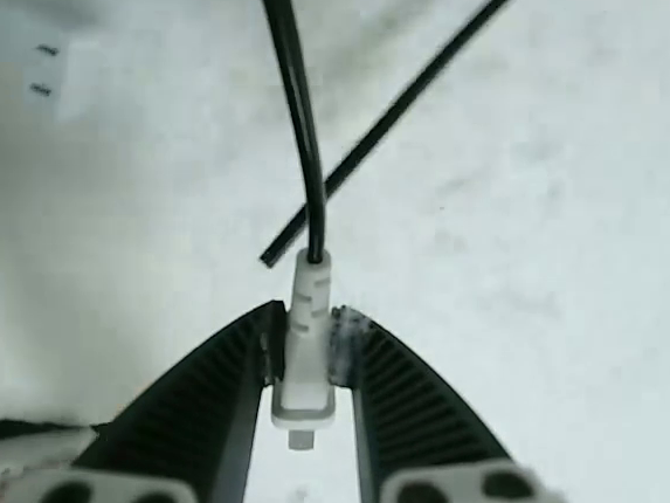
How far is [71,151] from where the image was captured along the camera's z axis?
19.1 cm

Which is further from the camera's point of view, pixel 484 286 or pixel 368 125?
pixel 484 286

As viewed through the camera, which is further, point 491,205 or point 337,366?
point 491,205

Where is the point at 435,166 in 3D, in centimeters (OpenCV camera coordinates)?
(3.7, -3.2, 19.9)

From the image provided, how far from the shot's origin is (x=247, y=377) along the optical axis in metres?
0.108

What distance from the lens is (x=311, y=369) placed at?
0.409 feet

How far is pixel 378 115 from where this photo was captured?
190mm

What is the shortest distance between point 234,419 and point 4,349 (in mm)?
183

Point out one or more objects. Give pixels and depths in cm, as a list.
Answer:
- white two-prong plug [305, 376]: 12.5 cm

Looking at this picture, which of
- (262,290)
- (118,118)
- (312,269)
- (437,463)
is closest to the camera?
(437,463)

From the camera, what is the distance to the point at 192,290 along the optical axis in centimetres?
21.8

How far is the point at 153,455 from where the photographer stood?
0.084 m

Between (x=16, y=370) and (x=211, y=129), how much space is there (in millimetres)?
142

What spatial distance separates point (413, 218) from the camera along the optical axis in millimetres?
207

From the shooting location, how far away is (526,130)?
194mm

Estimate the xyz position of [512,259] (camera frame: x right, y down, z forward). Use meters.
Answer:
(0.071, 0.003, 0.215)

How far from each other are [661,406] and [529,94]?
0.525 feet

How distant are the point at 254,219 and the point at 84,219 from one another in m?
0.065
